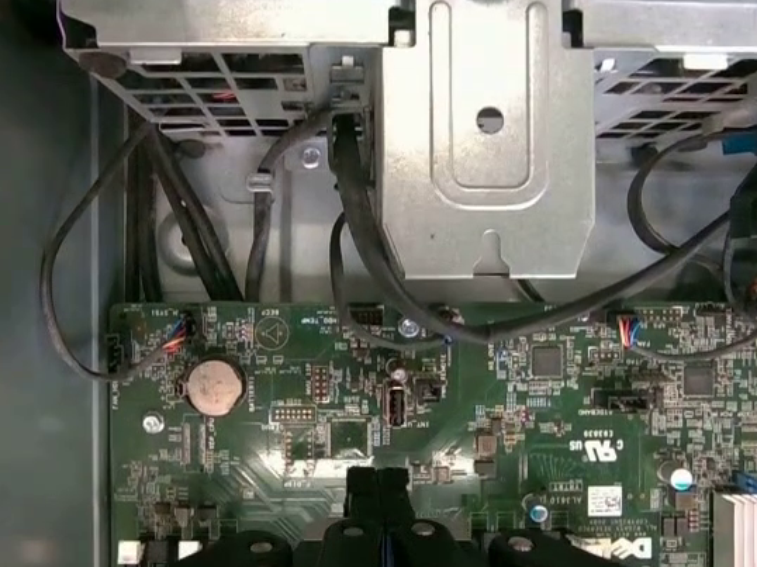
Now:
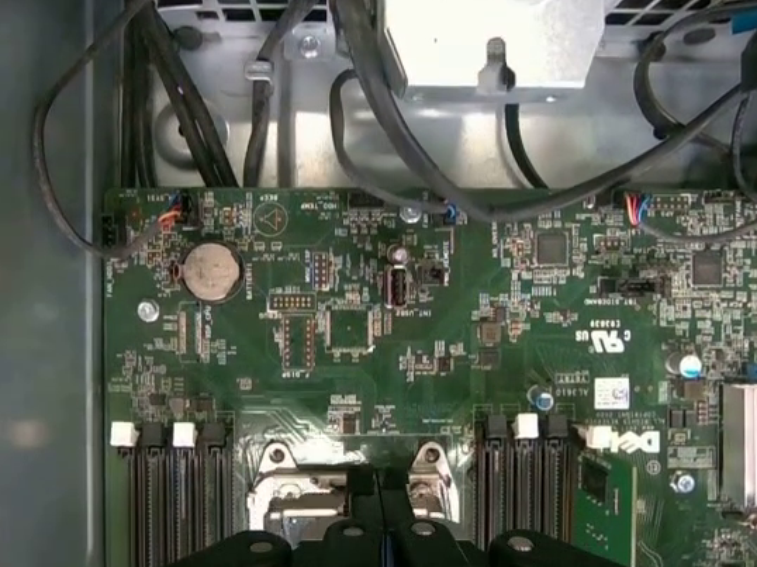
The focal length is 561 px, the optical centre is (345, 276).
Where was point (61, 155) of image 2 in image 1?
[68, 287]
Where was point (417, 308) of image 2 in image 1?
[415, 420]
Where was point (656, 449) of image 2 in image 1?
[648, 555]
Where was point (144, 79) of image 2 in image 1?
[147, 190]
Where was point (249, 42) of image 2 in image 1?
[251, 147]
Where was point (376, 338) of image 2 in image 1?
[375, 448]
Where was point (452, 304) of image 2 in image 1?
[449, 415]
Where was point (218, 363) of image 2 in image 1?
[222, 473]
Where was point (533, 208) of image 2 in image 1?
[530, 327]
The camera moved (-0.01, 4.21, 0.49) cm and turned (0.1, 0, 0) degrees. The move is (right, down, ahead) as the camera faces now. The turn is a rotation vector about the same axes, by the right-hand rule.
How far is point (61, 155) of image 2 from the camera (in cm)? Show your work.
In image 1: (68, 287)
Lens distortion: small
Corrected for the turn = (68, 287) rotated by (-0.1, 0, 0) degrees = (68, 288)
Disparity in y = 288 - 155 = 133 px
Pixels from centre = 288 - 276 = 12 px
Depth = (focal length × move down - pixels from centre × move ahead) / disparity = (561 × 4.21 - 12 × 0.49) / 133 = (2361.81 - 5.88) / 133 = 2355.93 / 133 = 17.7 cm
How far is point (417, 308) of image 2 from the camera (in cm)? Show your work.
In image 1: (415, 420)
Lens distortion: small
Corrected for the turn = (415, 420) rotated by (-0.1, 0, 0) degrees = (415, 421)
Disparity in y = 421 - 308 = 113 px
Pixels from centre = 421 - 276 = 145 px
Depth = (focal length × move down - pixels from centre × move ahead) / disparity = (561 × 4.21 - 145 × 0.49) / 113 = (2361.81 - 71.05) / 113 = 2290.76 / 113 = 20.3 cm
